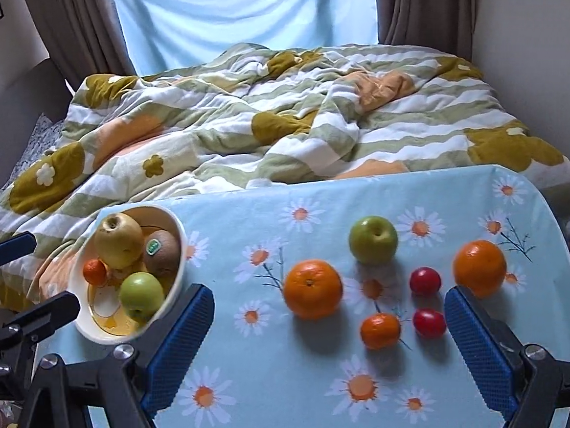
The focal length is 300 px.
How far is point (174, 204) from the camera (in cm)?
40.8
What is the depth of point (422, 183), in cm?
39.3
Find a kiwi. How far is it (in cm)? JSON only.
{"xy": [161, 247], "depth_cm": 30.6}
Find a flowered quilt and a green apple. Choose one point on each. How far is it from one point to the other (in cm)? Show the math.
Flowered quilt: at (259, 116), depth ≈ 76.2 cm
Green apple: at (373, 240), depth ≈ 29.0 cm
Difference in the image plane ≈ 35.4 cm
Depth difference = 76.2 − 29.0 = 47.2 cm
Straight-line distance = √(difference in the image plane² + depth difference²) = √(35.4² + 47.2²) = 59.0 cm
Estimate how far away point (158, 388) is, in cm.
6.3
